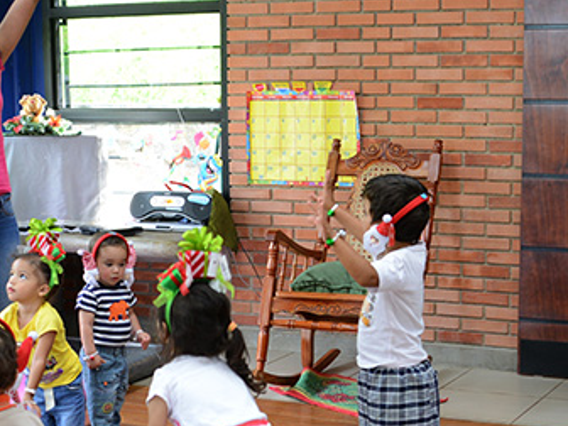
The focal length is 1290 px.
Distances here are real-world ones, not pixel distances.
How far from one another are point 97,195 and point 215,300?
3820 mm

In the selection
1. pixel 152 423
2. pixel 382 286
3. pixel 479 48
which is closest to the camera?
pixel 152 423

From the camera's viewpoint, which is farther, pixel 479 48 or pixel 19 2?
pixel 479 48

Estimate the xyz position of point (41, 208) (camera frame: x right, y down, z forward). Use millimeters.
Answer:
(-1285, -24, 6768)

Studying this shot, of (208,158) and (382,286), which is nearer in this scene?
(382,286)

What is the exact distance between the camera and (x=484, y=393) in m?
5.84

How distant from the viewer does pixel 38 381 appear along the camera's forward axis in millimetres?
3957

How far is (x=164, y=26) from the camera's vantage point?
7189 mm

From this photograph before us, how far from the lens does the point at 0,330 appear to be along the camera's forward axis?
9.49 feet

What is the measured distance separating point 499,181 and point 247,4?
1.58 metres

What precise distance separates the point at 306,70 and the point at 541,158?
1.27 m

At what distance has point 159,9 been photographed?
716cm

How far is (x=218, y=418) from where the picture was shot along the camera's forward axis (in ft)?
9.92

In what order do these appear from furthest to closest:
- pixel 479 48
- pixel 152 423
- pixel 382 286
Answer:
pixel 479 48 > pixel 382 286 > pixel 152 423

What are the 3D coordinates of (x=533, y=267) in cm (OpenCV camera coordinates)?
(117, 26, 613)

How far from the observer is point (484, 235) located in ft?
20.6

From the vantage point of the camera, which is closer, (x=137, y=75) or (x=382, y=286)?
(x=382, y=286)

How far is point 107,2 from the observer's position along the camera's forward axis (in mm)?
7322

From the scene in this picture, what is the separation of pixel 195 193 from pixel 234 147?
0.33 meters

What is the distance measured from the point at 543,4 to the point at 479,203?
96 centimetres

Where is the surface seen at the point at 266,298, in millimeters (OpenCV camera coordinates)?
(-84, 401, 6037)

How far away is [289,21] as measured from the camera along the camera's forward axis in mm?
6582

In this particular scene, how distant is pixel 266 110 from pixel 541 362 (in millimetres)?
1879
